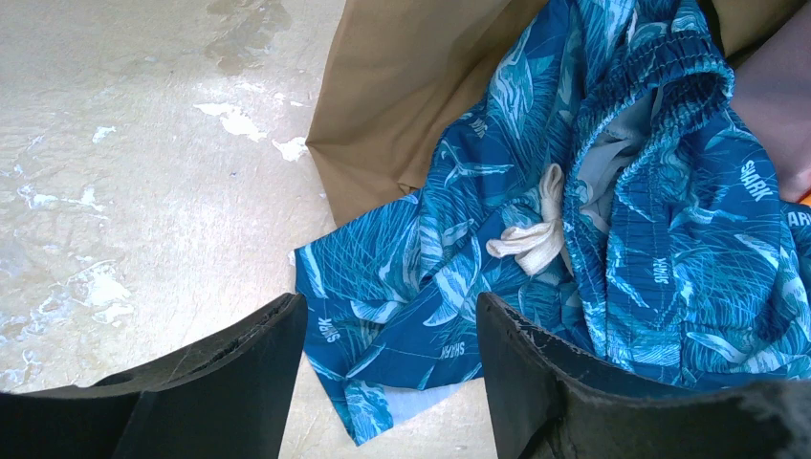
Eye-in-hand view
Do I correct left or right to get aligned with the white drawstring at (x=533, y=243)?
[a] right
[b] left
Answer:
a
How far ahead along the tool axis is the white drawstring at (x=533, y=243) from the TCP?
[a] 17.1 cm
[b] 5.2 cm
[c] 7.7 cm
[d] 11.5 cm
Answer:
c
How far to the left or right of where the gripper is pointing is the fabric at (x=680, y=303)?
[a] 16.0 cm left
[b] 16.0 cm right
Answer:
b
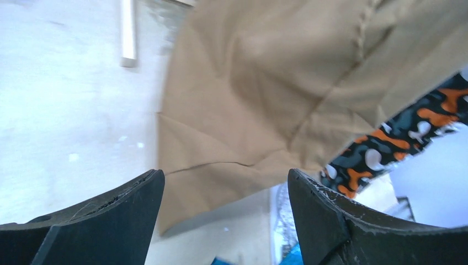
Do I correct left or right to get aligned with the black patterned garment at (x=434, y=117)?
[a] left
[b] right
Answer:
b
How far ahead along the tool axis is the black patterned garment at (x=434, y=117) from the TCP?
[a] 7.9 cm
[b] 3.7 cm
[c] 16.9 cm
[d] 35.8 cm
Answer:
c
